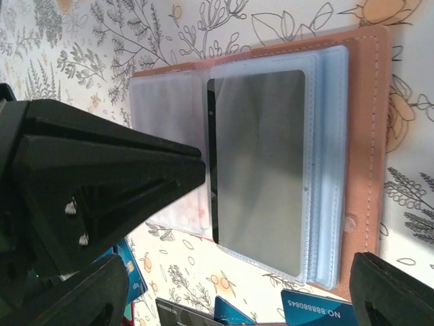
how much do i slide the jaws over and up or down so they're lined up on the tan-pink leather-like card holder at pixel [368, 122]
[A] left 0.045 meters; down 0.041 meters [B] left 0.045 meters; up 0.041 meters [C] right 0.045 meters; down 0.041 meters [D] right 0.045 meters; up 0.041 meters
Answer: D
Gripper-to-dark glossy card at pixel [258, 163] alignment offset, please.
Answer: right 0.007 meters; up 0.017 meters
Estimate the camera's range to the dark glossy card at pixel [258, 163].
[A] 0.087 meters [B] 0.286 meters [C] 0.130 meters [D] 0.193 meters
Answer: C
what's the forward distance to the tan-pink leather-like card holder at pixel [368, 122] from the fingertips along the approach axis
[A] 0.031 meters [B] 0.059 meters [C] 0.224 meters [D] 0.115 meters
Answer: A
